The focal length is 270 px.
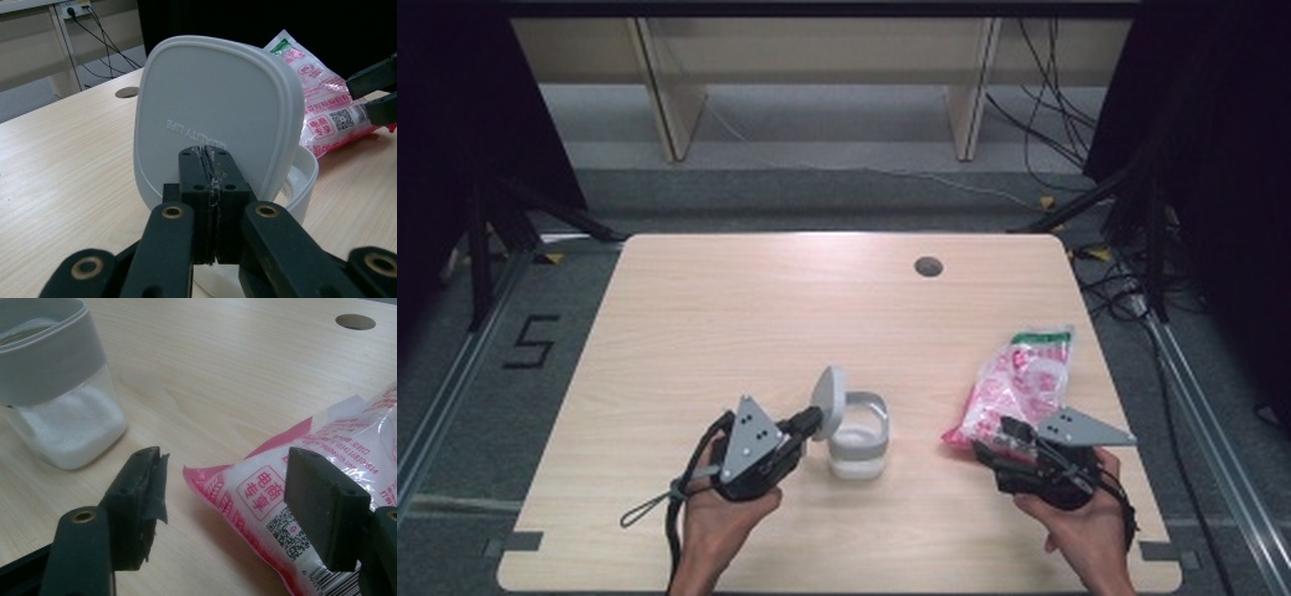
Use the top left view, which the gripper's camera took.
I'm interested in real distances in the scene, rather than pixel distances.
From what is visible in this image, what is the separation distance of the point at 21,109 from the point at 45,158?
5.987 feet

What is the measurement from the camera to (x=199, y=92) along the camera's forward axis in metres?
0.118

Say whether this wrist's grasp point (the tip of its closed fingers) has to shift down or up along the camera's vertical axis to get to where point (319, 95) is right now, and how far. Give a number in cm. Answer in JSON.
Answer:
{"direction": "up", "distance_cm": 6.8}

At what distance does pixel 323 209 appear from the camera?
0.841 ft

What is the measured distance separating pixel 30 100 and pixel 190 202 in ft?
6.964

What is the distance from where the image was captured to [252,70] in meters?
0.096

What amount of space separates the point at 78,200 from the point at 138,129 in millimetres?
166

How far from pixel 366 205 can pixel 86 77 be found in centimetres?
170.5

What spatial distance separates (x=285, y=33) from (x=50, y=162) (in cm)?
37.0

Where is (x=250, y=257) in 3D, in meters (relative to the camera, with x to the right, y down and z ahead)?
(0.014, 0.029, 0.073)

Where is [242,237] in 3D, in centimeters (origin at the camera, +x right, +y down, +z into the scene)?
(1.3, 2.6, 7.9)

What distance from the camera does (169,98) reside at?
134 mm

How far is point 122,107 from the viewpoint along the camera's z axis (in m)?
0.446

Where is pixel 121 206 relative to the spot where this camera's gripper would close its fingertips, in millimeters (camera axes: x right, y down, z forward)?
(-82, 52, 157)

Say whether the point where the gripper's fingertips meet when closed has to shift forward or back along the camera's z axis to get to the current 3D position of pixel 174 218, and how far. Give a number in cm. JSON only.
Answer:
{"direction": "back", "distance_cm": 4.5}

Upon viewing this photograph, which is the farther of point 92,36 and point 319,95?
point 92,36

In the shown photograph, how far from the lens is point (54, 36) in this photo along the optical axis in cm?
142.0

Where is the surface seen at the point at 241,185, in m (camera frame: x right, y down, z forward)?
(0.013, 0.011, 0.082)

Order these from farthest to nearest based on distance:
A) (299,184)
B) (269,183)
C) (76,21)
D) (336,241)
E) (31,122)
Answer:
(76,21)
(31,122)
(336,241)
(299,184)
(269,183)

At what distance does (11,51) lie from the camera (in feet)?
4.386

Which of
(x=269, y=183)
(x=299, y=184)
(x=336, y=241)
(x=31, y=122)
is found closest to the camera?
(x=269, y=183)

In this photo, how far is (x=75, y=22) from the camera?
1.447 meters

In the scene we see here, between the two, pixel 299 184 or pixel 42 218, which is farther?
pixel 42 218

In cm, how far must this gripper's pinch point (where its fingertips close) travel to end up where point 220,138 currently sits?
1.4

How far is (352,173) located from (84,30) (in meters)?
1.614

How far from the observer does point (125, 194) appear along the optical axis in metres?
0.284

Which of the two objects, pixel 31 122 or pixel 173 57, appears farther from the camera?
pixel 31 122
